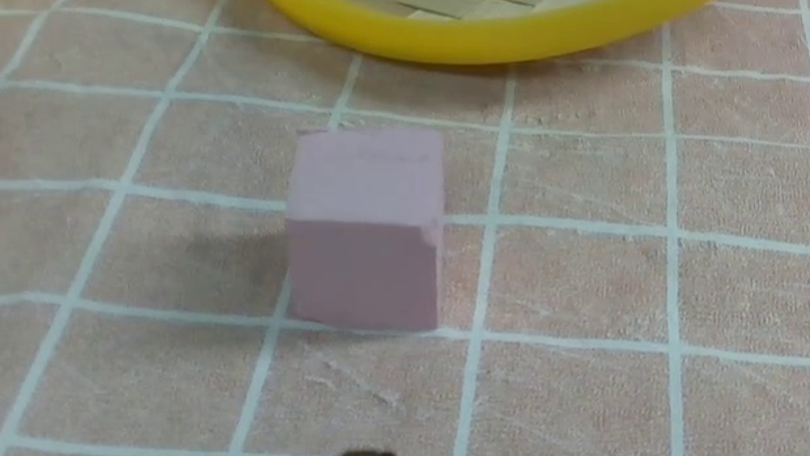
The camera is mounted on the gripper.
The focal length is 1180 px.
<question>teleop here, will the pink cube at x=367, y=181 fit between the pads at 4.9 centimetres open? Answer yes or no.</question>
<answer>Yes</answer>
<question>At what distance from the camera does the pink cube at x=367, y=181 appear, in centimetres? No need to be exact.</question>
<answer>Approximately 27 centimetres.</answer>
